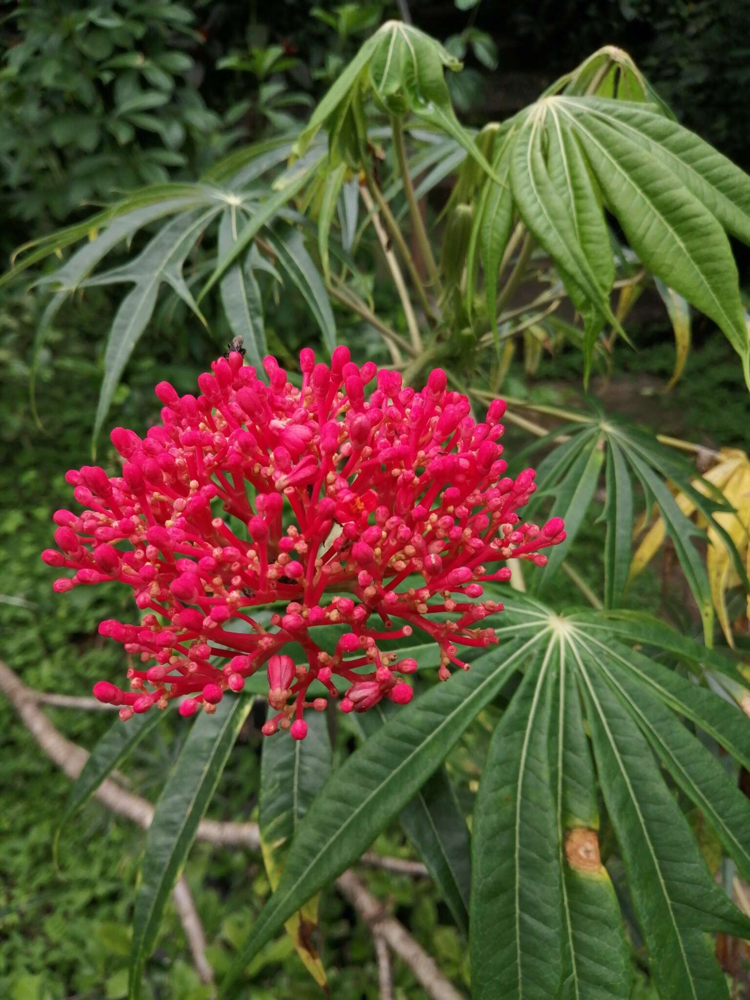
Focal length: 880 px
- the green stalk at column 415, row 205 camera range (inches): 13
